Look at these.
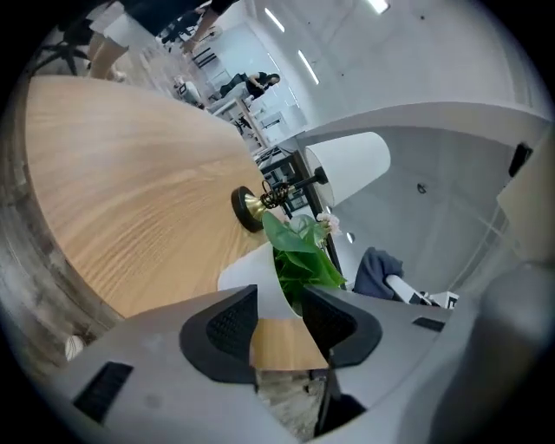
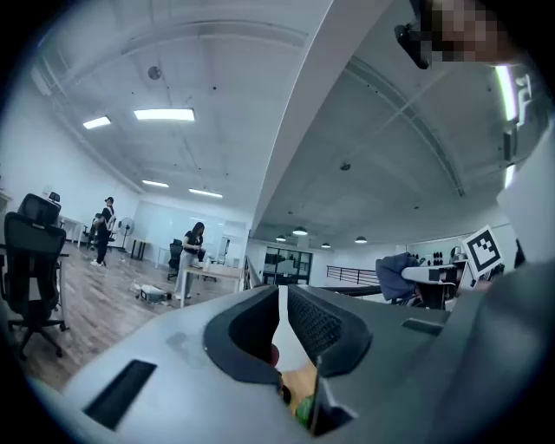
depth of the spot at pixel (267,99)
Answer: Looks like 70.6 inches.
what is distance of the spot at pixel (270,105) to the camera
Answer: Maybe 75.2 inches.
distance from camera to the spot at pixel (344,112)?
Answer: About 67.1 inches.
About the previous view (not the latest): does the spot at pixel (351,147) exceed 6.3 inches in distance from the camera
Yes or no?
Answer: yes
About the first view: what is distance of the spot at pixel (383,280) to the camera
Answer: Depth: 6.8 inches.
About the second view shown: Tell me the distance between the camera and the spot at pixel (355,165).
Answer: I'd say 109.2 inches.
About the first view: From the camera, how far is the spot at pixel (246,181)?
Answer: Close to 18.1 inches.
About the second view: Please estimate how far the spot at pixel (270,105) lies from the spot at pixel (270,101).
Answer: Estimated: 2.8 inches.
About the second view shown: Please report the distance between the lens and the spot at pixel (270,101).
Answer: Estimated at 72.5 inches.
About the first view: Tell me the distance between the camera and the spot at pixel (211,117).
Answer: Depth: 13.8 inches.
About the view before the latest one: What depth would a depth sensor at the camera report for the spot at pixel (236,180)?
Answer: It's roughly 14.7 inches from the lens.
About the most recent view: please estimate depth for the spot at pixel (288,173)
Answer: About 138.6 inches from the camera.
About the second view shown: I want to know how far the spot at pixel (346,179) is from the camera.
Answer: 131.2 inches, roughly.
